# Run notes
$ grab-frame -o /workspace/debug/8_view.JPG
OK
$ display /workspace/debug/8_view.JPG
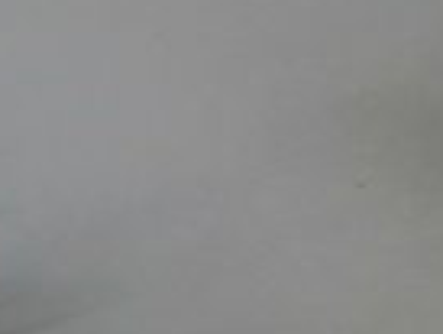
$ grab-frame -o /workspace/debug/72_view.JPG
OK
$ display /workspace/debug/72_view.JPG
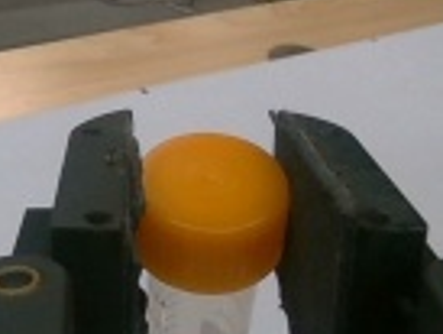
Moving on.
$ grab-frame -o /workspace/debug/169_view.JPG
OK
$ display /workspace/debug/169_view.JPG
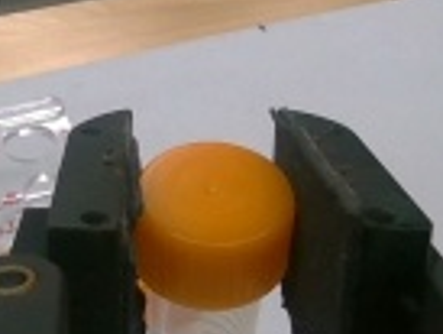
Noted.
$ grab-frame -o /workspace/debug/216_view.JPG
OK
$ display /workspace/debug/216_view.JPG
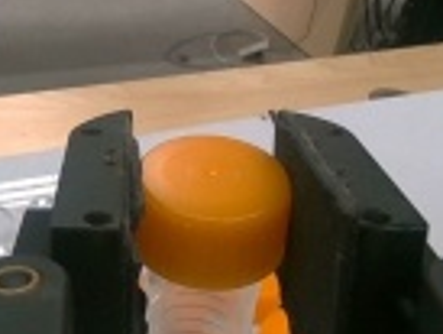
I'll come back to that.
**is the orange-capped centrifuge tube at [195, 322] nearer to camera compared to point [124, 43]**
Yes.

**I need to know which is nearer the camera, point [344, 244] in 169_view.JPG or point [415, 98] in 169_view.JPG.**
Point [344, 244] in 169_view.JPG.

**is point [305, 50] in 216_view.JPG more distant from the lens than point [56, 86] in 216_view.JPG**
Yes.

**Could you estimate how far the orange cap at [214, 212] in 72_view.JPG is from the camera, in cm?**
Approximately 9.7 cm.

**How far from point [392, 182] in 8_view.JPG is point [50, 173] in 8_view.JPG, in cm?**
Approximately 11.9 cm.

